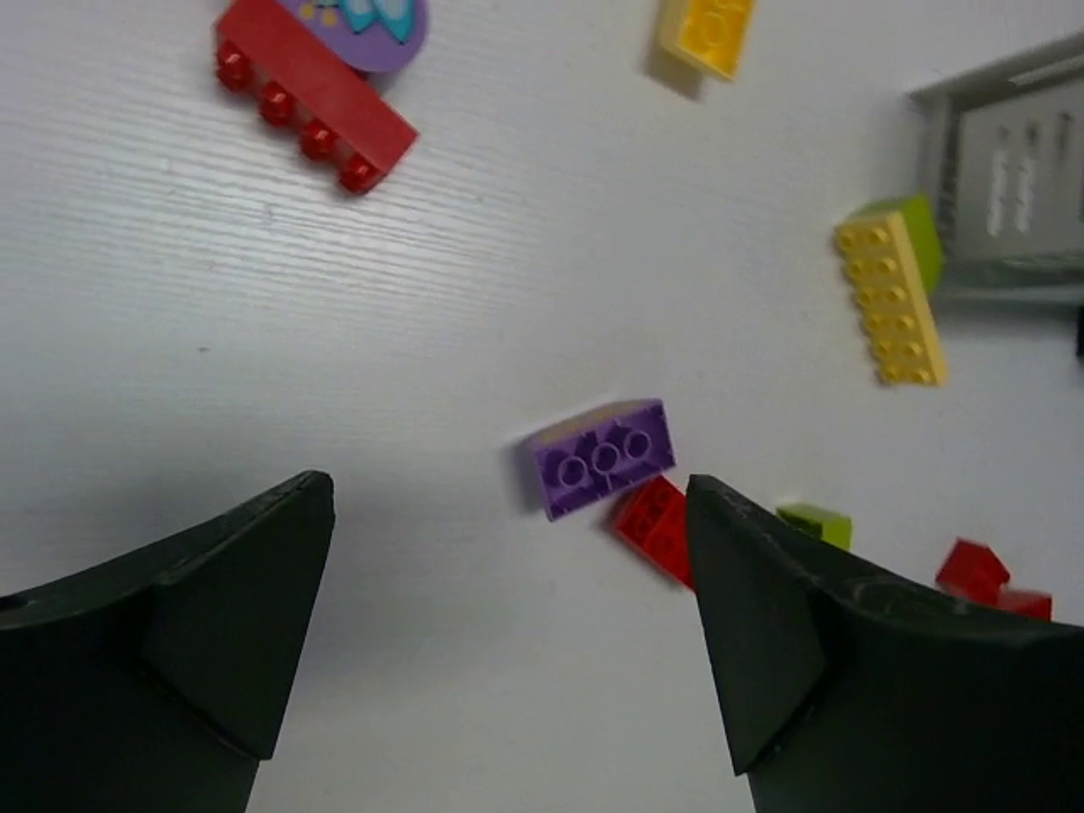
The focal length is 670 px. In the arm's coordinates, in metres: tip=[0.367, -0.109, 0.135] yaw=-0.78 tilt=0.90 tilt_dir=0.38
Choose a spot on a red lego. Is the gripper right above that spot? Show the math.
Red lego: at (268, 58)
Where the gripper would land: (377, 433)
Gap right in the image ≈ -0.040 m
Gap up in the image ≈ 0.121 m
Image right, in the arm's axes = (cos(yaw), sin(yaw)) = (cos(-0.78), sin(-0.78)) = (0.711, -0.703)
Image up, in the arm's axes = (-sin(yaw), cos(yaw)) = (0.703, 0.711)
Move = gap right × image right + gap up × image up = -0.040 × (0.711, -0.703) + 0.121 × (0.703, 0.711) = (0.057, 0.114) m
New position = tip + move = (0.367, -0.109) + (0.057, 0.114) = (0.424, 0.005) m
Length of the move = √(0.057² + 0.114²) = 0.127 m
Lined up (within 0.02 m)? 0.127 ≥ 0.02, so no
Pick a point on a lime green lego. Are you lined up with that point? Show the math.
Lime green lego: at (822, 524)
Where the gripper would land: (377, 433)
Gap right in the image ≈ 0.210 m
Gap up in the image ≈ -0.053 m
Image right, in the arm's axes = (cos(yaw), sin(yaw)) = (cos(-0.78), sin(-0.78)) = (0.711, -0.703)
Image up, in the arm's axes = (-sin(yaw), cos(yaw)) = (0.703, 0.711)
Move = gap right × image right + gap up × image up = 0.210 × (0.711, -0.703) + (-0.053) × (0.703, 0.711) = (0.112, -0.185) m
New position = tip + move = (0.367, -0.109) + (0.112, -0.185) = (0.479, -0.294) m
Length of the move = √(0.112² + (-0.185)²) = 0.216 m
Lined up (within 0.02 m)? 0.216 ≥ 0.02, so no
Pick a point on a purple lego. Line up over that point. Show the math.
Purple lego: at (607, 449)
Where the gripper would land: (377, 433)
Gap right in the image ≈ 0.092 m
Gap up in the image ≈ -0.009 m
Image right, in the arm's axes = (cos(yaw), sin(yaw)) = (cos(-0.78), sin(-0.78)) = (0.711, -0.703)
Image up, in the arm's axes = (-sin(yaw), cos(yaw)) = (0.703, 0.711)
Move = gap right × image right + gap up × image up = 0.092 × (0.711, -0.703) + (-0.009) × (0.703, 0.711) = (0.059, -0.071) m
New position = tip + move = (0.367, -0.109) + (0.059, -0.071) = (0.426, -0.180) m
Length of the move = √(0.059² + (-0.071)²) = 0.092 m
Lined up already (within 0.02 m)? 0.092 ≥ 0.02, so no
